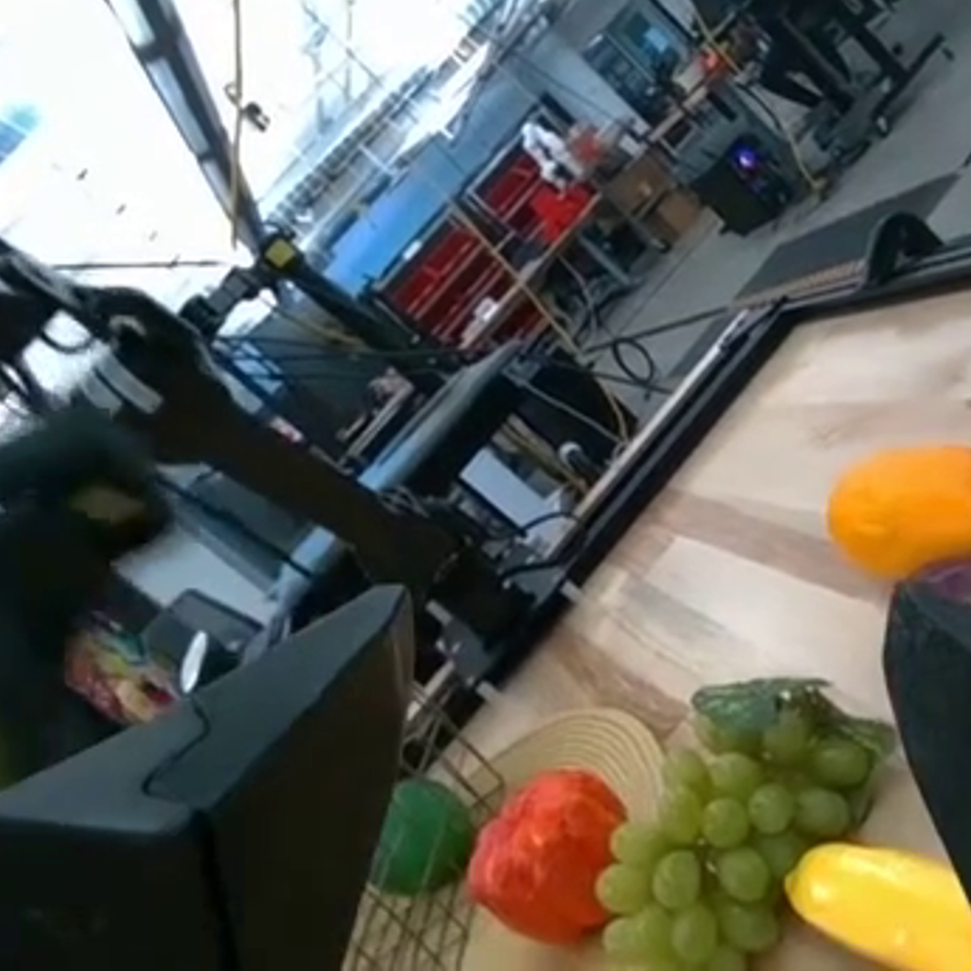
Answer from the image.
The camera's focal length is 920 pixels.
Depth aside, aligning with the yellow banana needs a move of 8.0 cm to the right and 15.4 cm down.
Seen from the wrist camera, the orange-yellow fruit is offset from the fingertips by 13.3 cm to the right.
